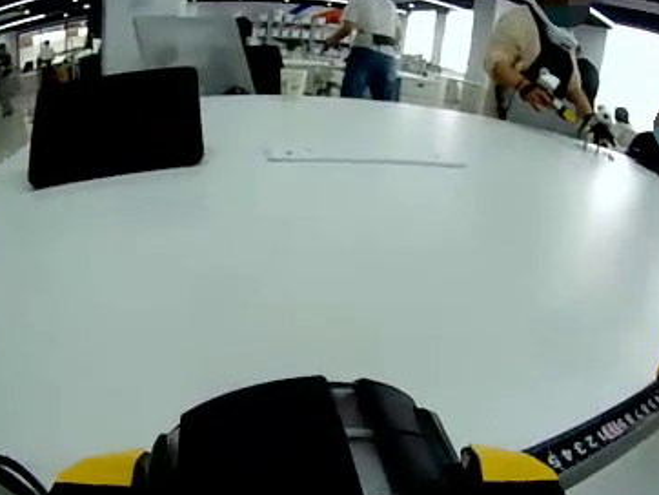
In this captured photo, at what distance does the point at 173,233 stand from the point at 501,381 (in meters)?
0.27

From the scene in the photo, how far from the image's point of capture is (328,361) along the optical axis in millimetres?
205

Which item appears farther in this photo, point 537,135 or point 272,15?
point 272,15

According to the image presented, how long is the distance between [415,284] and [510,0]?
6.53 m

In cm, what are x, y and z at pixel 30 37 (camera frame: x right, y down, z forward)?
(-431.9, -321.3, 371.8)

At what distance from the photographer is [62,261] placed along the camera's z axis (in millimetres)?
254

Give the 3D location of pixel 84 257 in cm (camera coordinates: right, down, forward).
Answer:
(-19.4, 0.5, 26.2)

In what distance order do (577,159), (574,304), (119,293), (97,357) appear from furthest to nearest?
(577,159) > (574,304) > (119,293) > (97,357)

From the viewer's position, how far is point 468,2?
5191 mm

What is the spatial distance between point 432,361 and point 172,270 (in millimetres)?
188

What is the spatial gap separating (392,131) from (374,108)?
0.28 meters

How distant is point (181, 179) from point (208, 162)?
64mm

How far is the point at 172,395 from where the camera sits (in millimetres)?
169

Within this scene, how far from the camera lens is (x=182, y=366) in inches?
7.36

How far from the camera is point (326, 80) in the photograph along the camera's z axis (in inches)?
126.90

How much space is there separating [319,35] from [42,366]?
6018 millimetres

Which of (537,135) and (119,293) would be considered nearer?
(119,293)

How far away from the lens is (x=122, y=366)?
0.18 meters

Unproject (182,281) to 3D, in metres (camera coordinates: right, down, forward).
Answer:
(-0.101, 0.022, 0.252)

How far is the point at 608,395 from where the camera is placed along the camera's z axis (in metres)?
0.19

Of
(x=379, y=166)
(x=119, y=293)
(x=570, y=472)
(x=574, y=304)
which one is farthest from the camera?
(x=379, y=166)

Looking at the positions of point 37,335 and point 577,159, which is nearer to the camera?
point 37,335

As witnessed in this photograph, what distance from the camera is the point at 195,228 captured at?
0.32 meters
